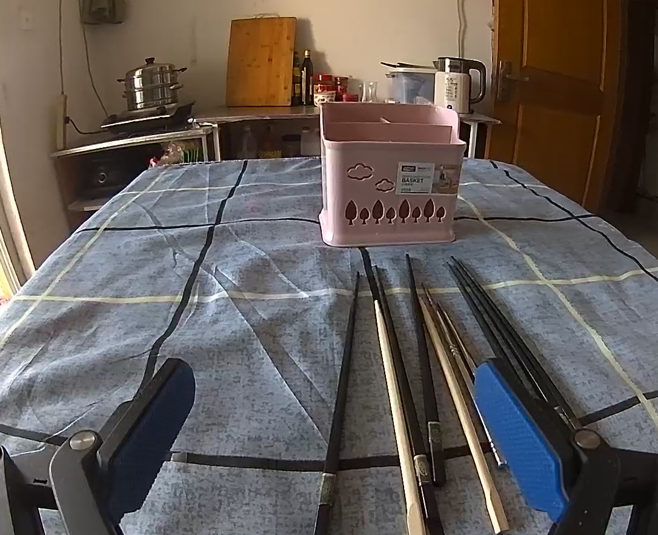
Give the depth of the spot at (240, 482) relative to the camera. Answer in m.
approximately 0.161 m
Give the depth of the spot at (177, 337) relative to the camera. Answer in m.
approximately 0.256 m
Give the depth of the spot at (583, 9) relative to the camera. Answer in m.
approximately 1.119 m
Give the depth of the spot at (564, 386) relative to the camera. Answer in m.
approximately 0.208 m
Give the depth of the spot at (623, 180) relative to the camera. Answer in m.
approximately 2.388 m
